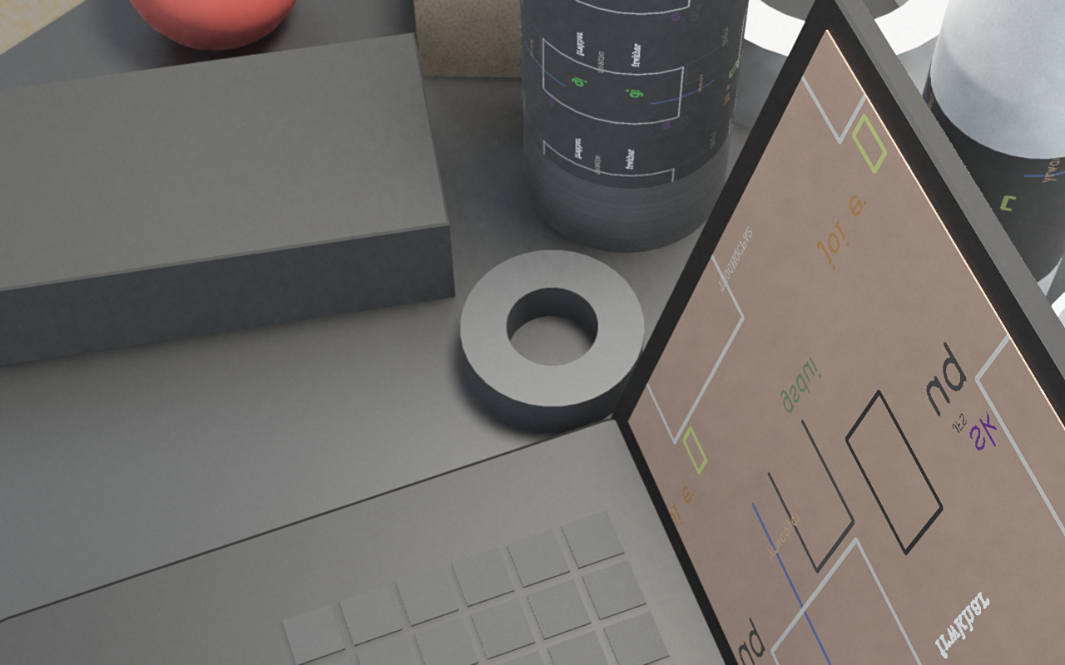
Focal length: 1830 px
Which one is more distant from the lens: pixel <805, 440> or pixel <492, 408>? pixel <492, 408>
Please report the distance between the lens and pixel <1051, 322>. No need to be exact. ~16 in
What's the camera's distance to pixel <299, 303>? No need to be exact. ~26 in
